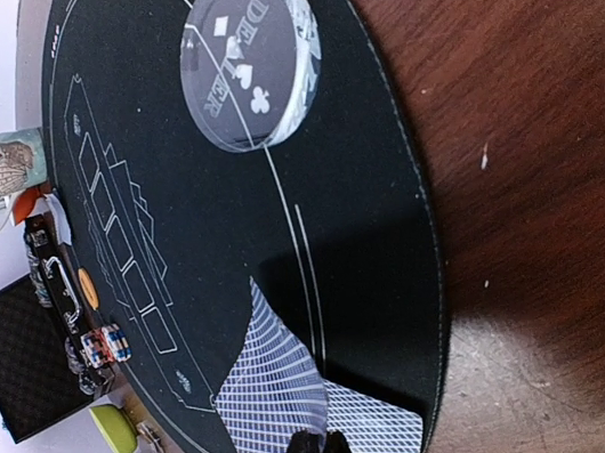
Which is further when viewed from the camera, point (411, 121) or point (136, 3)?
point (136, 3)

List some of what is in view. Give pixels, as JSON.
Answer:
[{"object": "clear dealer disc", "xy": [252, 62]}]

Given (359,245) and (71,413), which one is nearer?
(359,245)

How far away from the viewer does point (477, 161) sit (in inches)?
3.33

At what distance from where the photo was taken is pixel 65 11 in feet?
0.81

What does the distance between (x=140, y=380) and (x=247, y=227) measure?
306 millimetres

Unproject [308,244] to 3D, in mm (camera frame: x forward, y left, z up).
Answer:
(129, -2, -6)

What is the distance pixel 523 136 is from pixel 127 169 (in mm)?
211

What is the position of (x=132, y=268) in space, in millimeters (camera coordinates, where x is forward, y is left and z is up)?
(261, 122, -30)

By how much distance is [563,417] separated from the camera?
0.270 ft

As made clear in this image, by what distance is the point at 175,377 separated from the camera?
273 millimetres

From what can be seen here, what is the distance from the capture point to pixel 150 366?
1.034 feet

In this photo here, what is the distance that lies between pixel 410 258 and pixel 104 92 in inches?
8.45

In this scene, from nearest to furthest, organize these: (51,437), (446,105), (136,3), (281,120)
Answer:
(446,105), (281,120), (136,3), (51,437)

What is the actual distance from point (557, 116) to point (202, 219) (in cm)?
14.4

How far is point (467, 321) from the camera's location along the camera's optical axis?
0.10 m

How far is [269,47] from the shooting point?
0.11 m

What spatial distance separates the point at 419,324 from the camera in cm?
10.6
